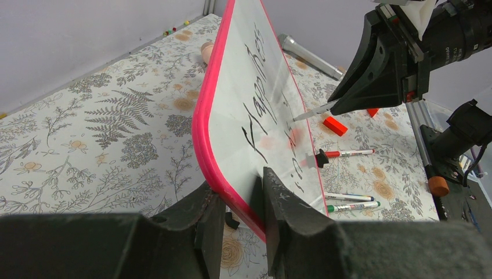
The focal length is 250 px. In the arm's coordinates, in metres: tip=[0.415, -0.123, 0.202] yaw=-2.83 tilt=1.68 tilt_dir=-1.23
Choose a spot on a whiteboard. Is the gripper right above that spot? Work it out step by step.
Whiteboard: pixel (248, 138)
Where the gripper would land: (243, 173)
Gap right in the picture ≈ -0.001 m
Gap up in the picture ≈ 0.015 m
Picture right, in the arm's axes = (cos(yaw), sin(yaw)) = (cos(-2.83), sin(-2.83)) = (-0.952, -0.307)
Picture up, in the arm's axes = (-sin(yaw), cos(yaw)) = (0.307, -0.952)
Move = gap right × picture right + gap up × picture up = -0.001 × (-0.952, -0.307) + 0.015 × (0.307, -0.952) = (0.006, -0.014) m
New position = tip + move = (0.415, -0.123) + (0.006, -0.014) = (0.421, -0.137) m
Distance to move = √(0.006² + (-0.014)²) = 0.015 m
Lined up (within 0.02 m)? 0.015 < 0.02, so yes
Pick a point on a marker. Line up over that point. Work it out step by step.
Marker: pixel (369, 204)
Where the gripper would land: (243, 173)
Gap right in the picture ≈ 0.262 m
Gap up in the picture ≈ 0.135 m (as if seen from straight overhead; perspective puts the point's pixel below the landing spot)
Picture right, in the arm's axes = (cos(yaw), sin(yaw)) = (cos(-2.83), sin(-2.83)) = (-0.952, -0.307)
Picture up, in the arm's axes = (-sin(yaw), cos(yaw)) = (0.307, -0.952)
Move = gap right × picture right + gap up × picture up = 0.262 × (-0.952, -0.307) + 0.135 × (0.307, -0.952) = (-0.208, -0.209) m
New position = tip + move = (0.415, -0.123) + (-0.208, -0.209) = (0.207, -0.332) m
Distance to move = √((-0.208)² + (-0.209)²) = 0.295 m
Lined up already (within 0.02 m)? 0.295 ≥ 0.02, so no
